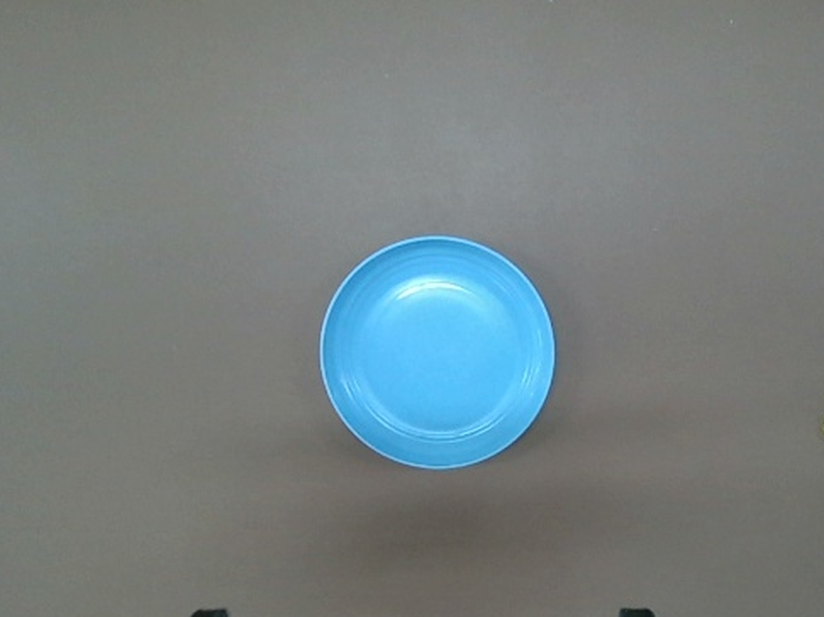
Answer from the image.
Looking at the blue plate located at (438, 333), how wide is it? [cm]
19.6
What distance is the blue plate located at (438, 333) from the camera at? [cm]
56.9
